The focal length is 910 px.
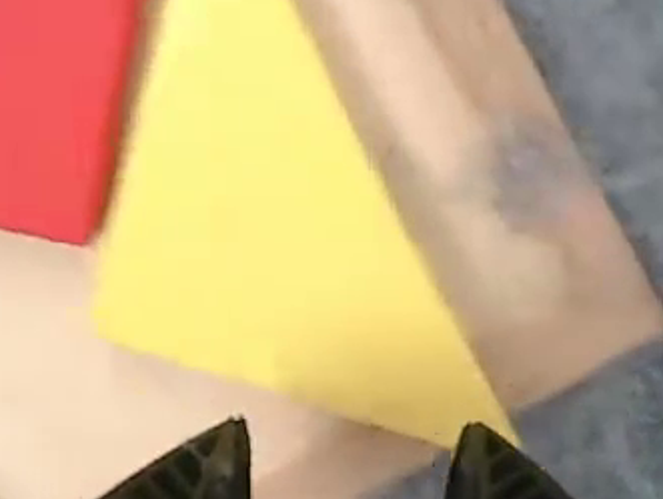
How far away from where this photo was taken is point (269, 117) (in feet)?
1.028

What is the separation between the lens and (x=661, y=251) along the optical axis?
36.2 cm

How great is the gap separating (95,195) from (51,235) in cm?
2.2

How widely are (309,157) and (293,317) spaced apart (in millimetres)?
60

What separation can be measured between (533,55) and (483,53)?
2.2 centimetres

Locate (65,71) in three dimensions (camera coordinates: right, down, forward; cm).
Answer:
(-9.1, -6.1, 31.2)

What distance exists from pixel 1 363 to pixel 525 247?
0.213 metres

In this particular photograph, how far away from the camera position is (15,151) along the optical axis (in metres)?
0.319

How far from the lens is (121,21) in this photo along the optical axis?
309mm

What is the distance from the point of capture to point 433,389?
345 millimetres

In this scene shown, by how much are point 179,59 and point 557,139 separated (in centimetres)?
13.9

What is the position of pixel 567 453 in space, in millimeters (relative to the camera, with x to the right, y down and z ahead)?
(99, 86, 384)

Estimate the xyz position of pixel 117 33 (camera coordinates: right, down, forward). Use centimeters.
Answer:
(-7.2, -7.3, 31.0)

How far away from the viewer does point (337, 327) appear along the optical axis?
0.337 m

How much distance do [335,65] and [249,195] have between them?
0.184ft

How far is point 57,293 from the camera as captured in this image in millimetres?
354

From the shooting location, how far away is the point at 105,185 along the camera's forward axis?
0.330m

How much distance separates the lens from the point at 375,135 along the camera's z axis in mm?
336
